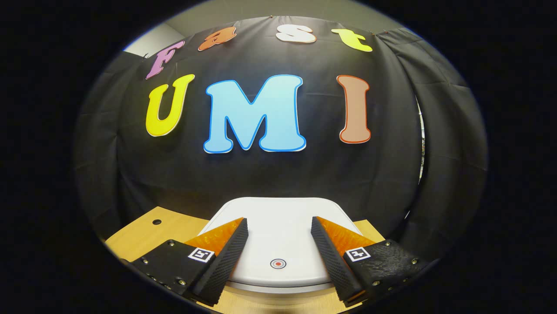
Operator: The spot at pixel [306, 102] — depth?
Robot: 409 mm
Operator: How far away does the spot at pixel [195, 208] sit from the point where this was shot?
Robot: 515 mm
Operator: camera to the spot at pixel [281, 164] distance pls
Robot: 454 mm
